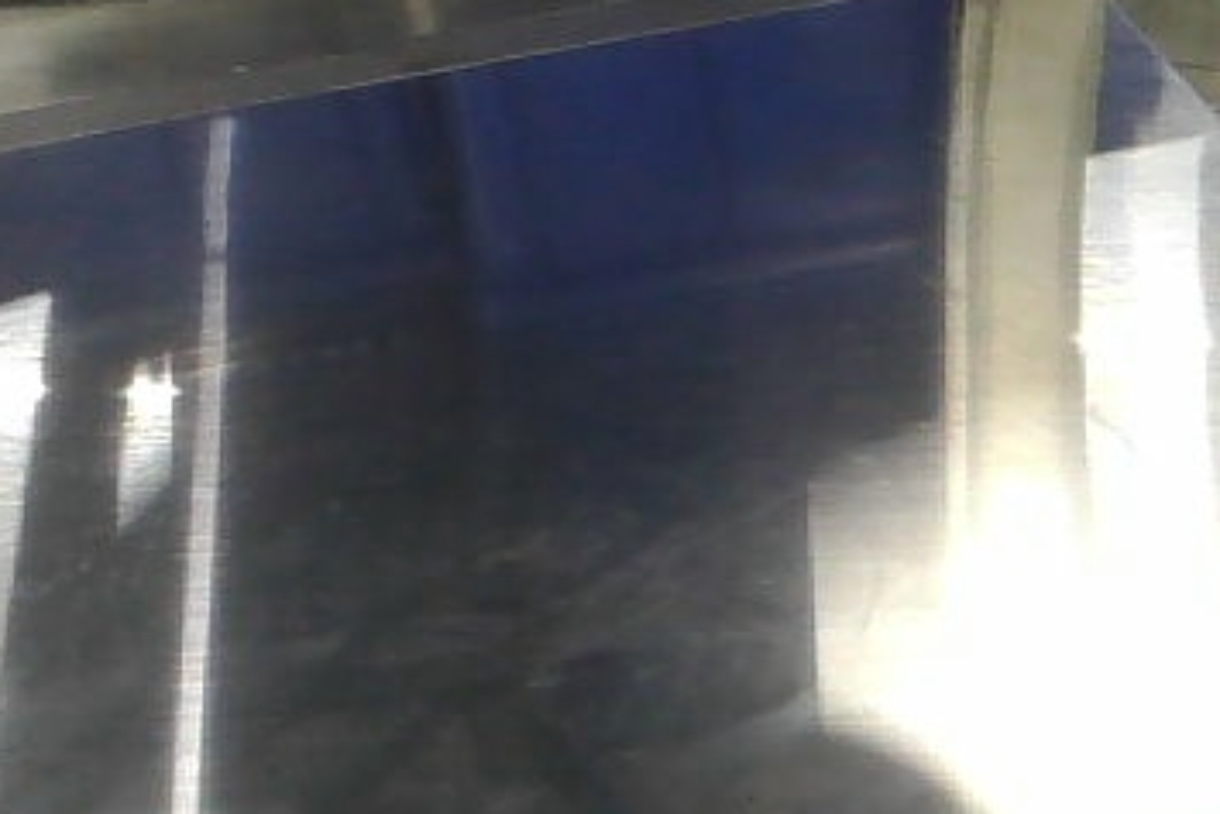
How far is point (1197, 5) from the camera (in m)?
0.833
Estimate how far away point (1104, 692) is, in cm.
29.9
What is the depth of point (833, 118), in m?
0.882
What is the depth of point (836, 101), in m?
0.874
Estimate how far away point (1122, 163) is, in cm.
90.8
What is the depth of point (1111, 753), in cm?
28.3
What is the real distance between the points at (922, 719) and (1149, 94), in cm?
66.9
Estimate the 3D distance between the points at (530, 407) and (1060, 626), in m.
0.145
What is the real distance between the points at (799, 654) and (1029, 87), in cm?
51.7
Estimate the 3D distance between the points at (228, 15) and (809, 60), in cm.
28.1
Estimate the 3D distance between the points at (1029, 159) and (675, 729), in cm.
54.2
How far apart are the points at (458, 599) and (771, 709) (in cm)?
6.9
